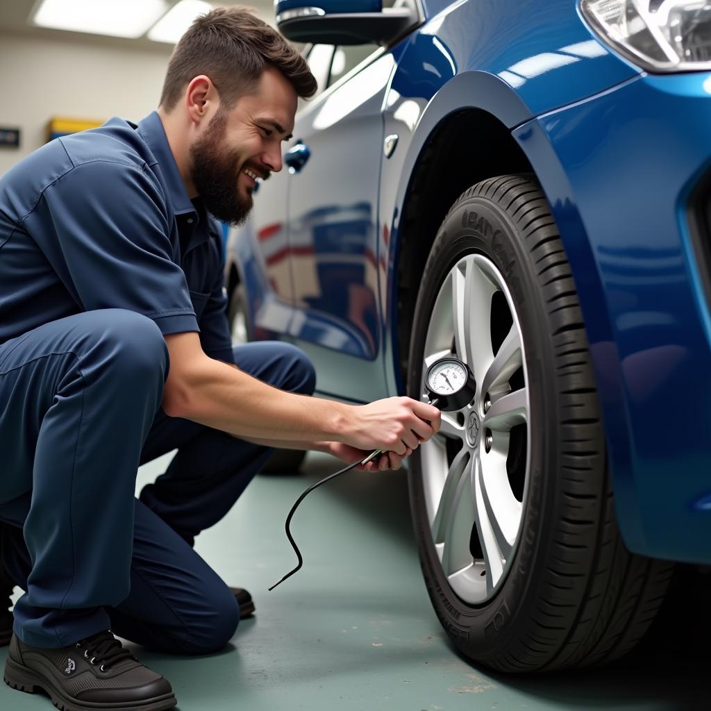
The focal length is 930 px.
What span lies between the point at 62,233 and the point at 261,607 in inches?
30.6

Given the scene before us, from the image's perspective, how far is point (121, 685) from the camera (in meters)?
1.26

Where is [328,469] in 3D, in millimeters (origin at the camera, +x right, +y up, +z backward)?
(-86, -367, -2992)

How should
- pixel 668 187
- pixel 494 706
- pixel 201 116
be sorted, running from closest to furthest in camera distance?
pixel 668 187
pixel 494 706
pixel 201 116

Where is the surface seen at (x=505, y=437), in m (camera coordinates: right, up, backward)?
(0.21, -0.11, -1.30)

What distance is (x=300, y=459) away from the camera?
9.38 feet

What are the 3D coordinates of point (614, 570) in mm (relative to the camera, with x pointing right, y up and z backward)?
(313, -260, -1126)

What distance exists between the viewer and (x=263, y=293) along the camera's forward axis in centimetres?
265

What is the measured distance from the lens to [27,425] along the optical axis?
1341 millimetres

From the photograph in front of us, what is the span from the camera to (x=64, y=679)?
50.1 inches

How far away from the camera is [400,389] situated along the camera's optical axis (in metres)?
1.70

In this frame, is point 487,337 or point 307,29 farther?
point 307,29

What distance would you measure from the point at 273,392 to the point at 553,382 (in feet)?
1.44

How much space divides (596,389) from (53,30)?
11511 mm

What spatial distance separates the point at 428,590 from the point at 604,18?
88 cm

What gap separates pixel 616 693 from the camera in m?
1.27

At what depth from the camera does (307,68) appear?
1.61m

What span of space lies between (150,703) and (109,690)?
0.20ft

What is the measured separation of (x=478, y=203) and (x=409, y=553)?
95 centimetres

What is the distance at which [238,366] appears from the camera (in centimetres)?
188

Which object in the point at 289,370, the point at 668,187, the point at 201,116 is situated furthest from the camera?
the point at 289,370

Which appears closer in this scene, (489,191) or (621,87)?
(621,87)

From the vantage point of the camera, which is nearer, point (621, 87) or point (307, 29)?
point (621, 87)
